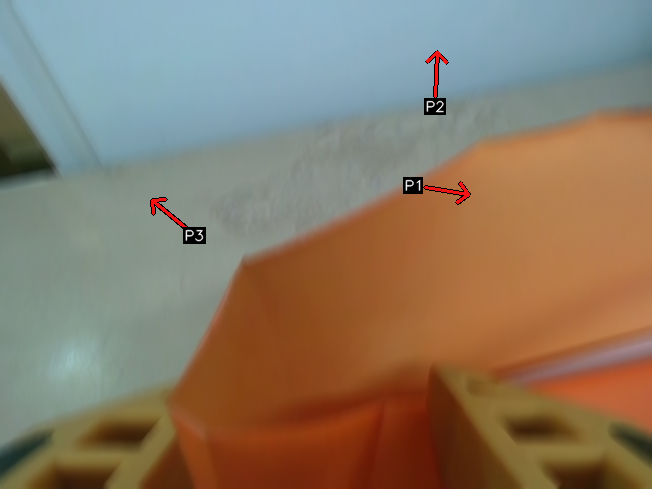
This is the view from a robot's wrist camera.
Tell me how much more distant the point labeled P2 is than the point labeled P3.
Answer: 0.119 m
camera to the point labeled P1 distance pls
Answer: 0.088 m
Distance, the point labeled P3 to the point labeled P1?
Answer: 0.428 m
